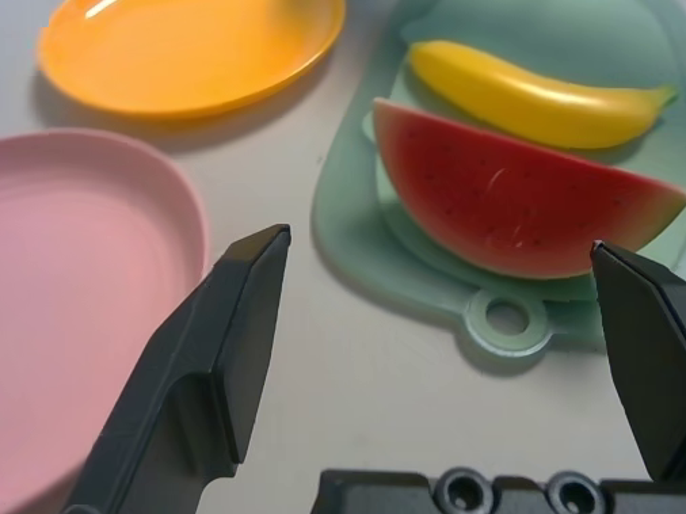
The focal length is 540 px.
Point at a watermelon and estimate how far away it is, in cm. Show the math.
Position in the image: (521, 208)
Opposite edges: (387, 169), (643, 246)
Span in the image = sqrt((643 - 387)^2 + (246 - 169)^2) = 267 px
Actual span: about 10.7 cm
Depth = focal length * actual span / span in the image = 540 * 10.7 / 267 = 21.6 cm
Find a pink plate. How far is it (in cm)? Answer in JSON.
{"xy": [84, 225], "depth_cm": 27.6}
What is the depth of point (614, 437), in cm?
20.0
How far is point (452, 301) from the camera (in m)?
0.235
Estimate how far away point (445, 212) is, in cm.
22.8
